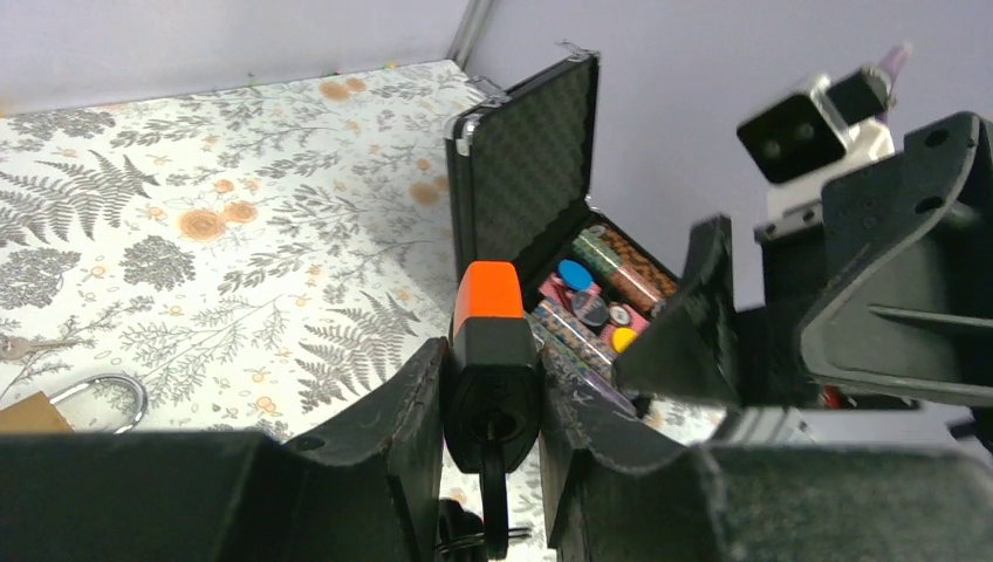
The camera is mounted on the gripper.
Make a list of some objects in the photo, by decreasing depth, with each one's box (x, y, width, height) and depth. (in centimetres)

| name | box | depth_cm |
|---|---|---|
| blue poker chip | [557, 260, 37, 32] | 66.1 |
| black poker chip | [571, 290, 38, 38] | 63.9 |
| black poker chip case | [446, 46, 232, 330] | 53.4 |

